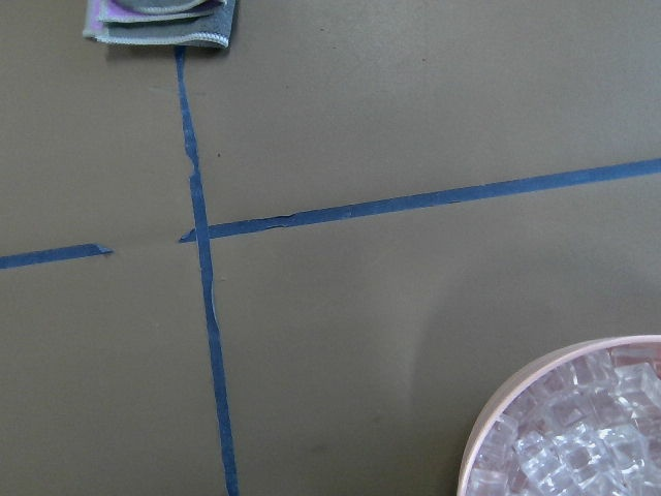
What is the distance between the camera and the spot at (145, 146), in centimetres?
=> 37.5 centimetres
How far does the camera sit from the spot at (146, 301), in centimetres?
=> 37.2 centimetres
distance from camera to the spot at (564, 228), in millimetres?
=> 343 millimetres
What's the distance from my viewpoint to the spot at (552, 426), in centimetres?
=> 29.2 centimetres
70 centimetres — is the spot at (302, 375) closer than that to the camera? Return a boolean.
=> true
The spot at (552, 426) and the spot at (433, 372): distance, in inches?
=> 3.4 inches
